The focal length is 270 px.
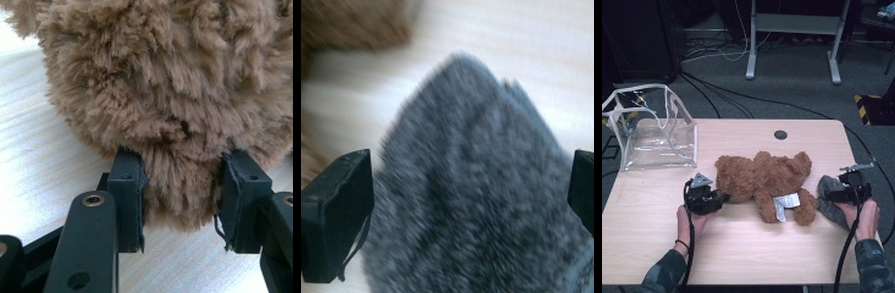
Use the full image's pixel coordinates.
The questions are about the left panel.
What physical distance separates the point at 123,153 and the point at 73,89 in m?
0.027

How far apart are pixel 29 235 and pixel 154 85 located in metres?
0.095

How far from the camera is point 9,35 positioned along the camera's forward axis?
0.664 ft

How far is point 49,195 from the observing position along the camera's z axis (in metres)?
0.139

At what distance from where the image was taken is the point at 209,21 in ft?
0.234

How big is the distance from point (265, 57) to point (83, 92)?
0.058m

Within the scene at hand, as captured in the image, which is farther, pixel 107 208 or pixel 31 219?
pixel 31 219

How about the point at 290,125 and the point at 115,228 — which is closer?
the point at 115,228

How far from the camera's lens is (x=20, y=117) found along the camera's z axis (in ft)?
0.535

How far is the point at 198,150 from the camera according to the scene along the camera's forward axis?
0.089 metres

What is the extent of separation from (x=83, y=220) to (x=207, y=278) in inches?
3.75

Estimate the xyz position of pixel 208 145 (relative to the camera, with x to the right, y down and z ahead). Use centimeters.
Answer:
(2.0, 0.0, 8.7)

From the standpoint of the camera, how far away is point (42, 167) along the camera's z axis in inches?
5.82

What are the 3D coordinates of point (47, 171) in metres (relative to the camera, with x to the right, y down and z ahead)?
(-0.055, 0.014, 0.147)

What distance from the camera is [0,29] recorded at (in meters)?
0.204

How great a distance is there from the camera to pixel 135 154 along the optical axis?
3.61 inches
